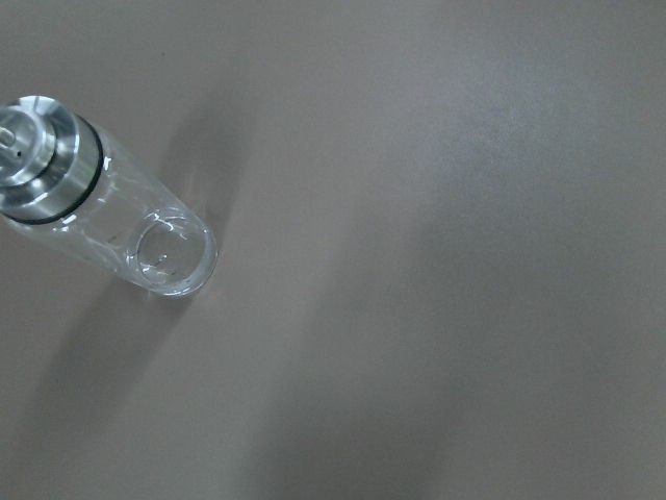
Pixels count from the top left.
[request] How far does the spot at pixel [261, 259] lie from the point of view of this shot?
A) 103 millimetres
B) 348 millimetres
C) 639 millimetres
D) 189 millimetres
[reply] B
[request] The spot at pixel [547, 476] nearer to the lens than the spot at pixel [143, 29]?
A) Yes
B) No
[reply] A
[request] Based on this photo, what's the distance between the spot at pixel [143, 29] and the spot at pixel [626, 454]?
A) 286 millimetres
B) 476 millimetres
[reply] B
